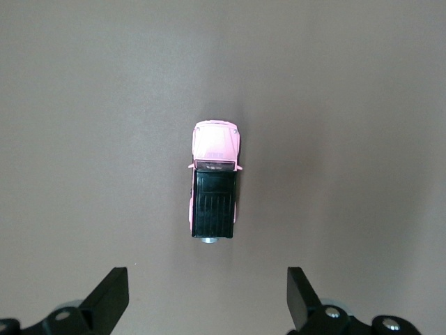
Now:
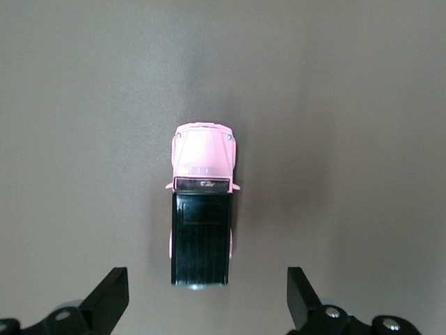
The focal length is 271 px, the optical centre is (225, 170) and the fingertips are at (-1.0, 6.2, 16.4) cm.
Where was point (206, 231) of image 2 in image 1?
[218, 198]
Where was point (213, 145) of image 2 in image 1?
[223, 137]
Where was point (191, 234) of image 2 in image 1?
[207, 200]
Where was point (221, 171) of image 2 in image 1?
[229, 156]
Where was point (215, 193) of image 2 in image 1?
[224, 171]
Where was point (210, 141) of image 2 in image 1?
[221, 134]
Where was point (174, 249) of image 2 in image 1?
[194, 211]
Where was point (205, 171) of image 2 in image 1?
[217, 156]
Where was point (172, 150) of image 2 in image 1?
[192, 140]
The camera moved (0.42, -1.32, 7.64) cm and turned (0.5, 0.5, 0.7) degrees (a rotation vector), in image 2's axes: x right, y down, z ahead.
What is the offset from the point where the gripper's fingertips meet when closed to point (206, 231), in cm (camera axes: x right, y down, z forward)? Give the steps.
In image 1: (218, 198)
Lens distortion: small
Without the rotation = (218, 198) rotated by (-0.5, -0.5, -0.7) degrees = (216, 200)
Shift in y = 200 - 231 = -31 px
Pixels from centre = 200 - 170 = 30 px
Depth = (focal length * move down - pixels from centre * move ahead) / shift = (271 * (-1.32) - 30 * 7.64) / (-31) = (-357.72 - 229.2) / (-31) = -586.92 / (-31) = 18.9 cm
Right of the camera = (x - centre x) * depth / focal length = (206 - 225) * 18.9 / 271 = -1.3 cm
Down from the camera = (y - centre y) * depth / focal length = (231 - 170) * 18.9 / 271 = 4.3 cm
From the fingertips = (right, down, depth) - fingertips = (-1.3, 4.3, 18.9) - (-1.0, 6.2, 16.4) = (-0.3, -1.9, 2.5) cm
Between the fingers? no
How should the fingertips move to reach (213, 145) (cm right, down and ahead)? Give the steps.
In image 1: (223, 137)
Lens distortion: small
Without the rotation = (223, 137) rotated by (-0.5, -0.5, -0.7) degrees = (220, 139)
Shift in x = 220 - 213 = 7 px, too small to triangulate
Estimated depth ≈ 21.2 cm
Right of the camera = (x - centre x) * depth / focal length = (213 - 225) * 21.2 / 271 = -0.9 cm
Down from the camera = (y - centre y) * depth / focal length = (145 - 170) * 21.2 / 271 = -2.0 cm
From the fingertips = (right, down, depth) - fingertips = (-0.9, -2.0, 21.2) - (-1.0, 6.2, 16.4) = (0.1, -8.2, 4.8) cm
Between the fingers? no
